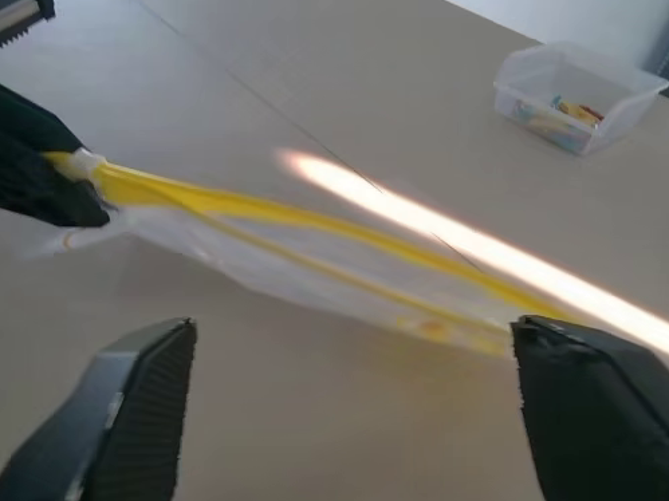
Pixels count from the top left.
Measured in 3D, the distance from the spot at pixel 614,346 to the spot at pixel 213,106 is 0.375 m.
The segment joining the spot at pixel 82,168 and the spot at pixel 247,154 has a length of 0.167 m.
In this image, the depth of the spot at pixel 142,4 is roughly 0.563 m.
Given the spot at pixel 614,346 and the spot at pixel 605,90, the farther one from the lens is the spot at pixel 605,90.
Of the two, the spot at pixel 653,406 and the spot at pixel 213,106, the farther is the spot at pixel 213,106.
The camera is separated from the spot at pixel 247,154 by 0.358 m.
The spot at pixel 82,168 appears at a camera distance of 0.198 m.
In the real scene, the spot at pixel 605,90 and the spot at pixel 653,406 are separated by 0.502 m, point to point.
